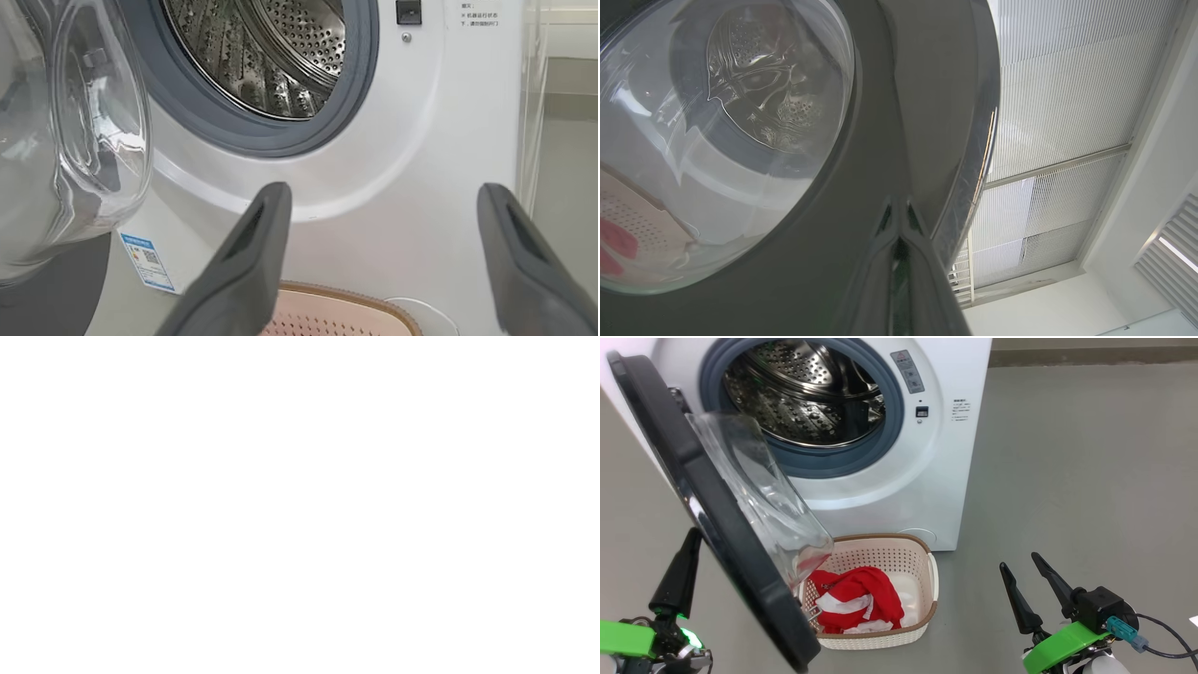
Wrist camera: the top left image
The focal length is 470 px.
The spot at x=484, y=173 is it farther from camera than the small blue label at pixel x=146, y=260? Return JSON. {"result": false}
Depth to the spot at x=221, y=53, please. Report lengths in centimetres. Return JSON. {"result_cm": 82.4}
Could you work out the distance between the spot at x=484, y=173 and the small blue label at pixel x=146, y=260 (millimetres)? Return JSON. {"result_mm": 583}
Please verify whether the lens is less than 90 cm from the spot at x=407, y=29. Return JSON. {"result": true}
